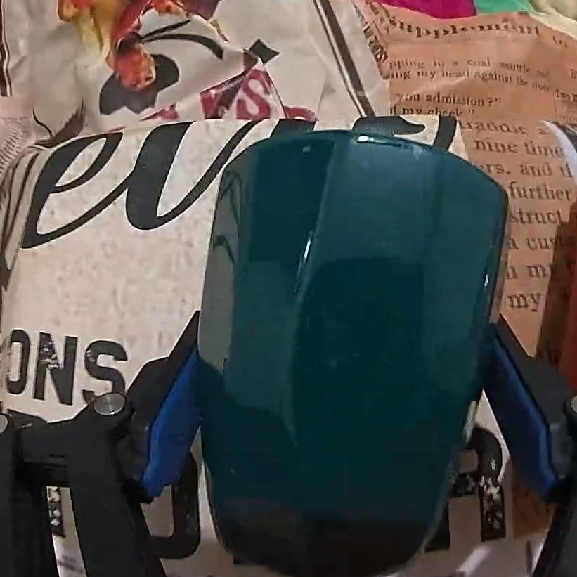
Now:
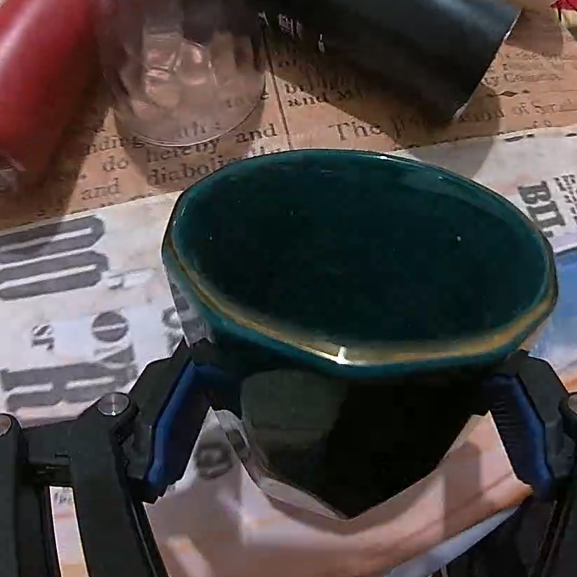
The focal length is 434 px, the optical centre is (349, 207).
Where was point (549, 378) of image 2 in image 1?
on the gripper
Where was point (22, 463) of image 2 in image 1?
on the gripper
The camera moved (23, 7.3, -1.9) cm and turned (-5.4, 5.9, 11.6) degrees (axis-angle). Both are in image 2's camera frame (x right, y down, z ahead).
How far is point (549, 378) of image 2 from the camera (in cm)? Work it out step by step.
Same point in image 1: it moves with the camera, so can't triangulate
Depth by eye ≈ 8.3 cm
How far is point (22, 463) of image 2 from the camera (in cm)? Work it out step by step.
Same point in image 1: it moves with the camera, so can't triangulate
Depth by eye ≈ 5.3 cm
